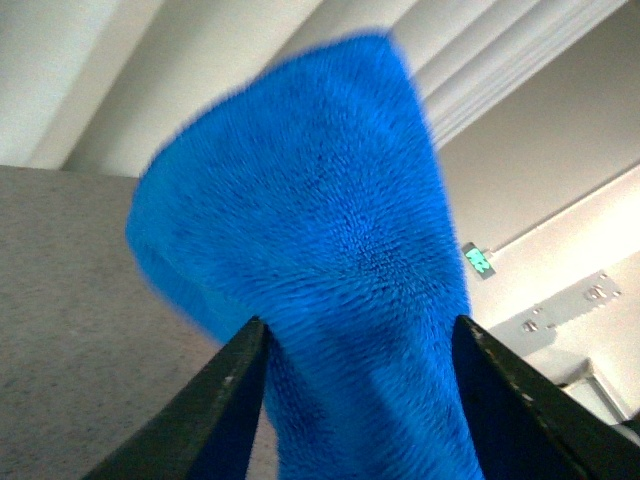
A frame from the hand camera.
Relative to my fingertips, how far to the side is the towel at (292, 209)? left: 1.7 centimeters
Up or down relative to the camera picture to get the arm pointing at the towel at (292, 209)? up
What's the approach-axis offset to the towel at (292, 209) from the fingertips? approx. 2.6 centimeters
